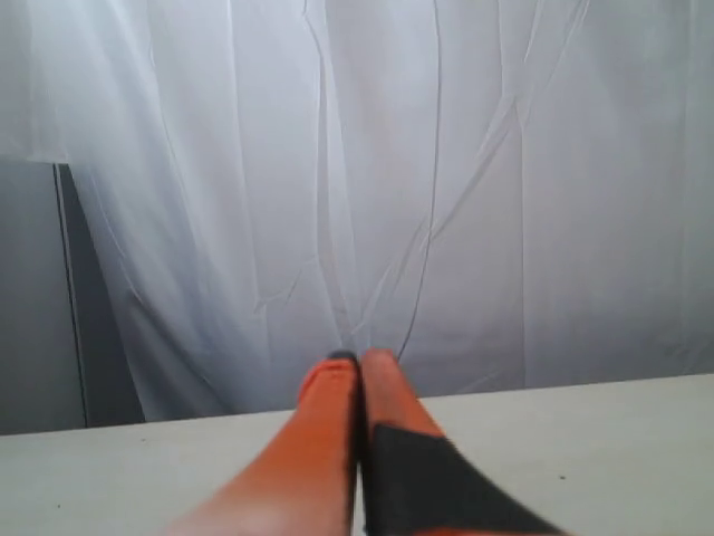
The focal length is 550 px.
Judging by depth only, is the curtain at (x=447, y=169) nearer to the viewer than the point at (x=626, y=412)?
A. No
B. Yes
A. No
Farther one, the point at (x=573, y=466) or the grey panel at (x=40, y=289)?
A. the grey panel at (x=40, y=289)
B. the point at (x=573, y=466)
A. the grey panel at (x=40, y=289)
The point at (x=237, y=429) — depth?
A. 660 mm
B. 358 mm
A. 660 mm
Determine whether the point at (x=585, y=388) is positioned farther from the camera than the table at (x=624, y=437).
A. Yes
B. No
A. Yes
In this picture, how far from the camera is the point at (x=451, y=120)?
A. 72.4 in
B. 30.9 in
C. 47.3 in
B. 30.9 in
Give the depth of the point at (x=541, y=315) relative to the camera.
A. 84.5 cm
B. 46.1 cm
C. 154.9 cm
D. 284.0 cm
A. 84.5 cm
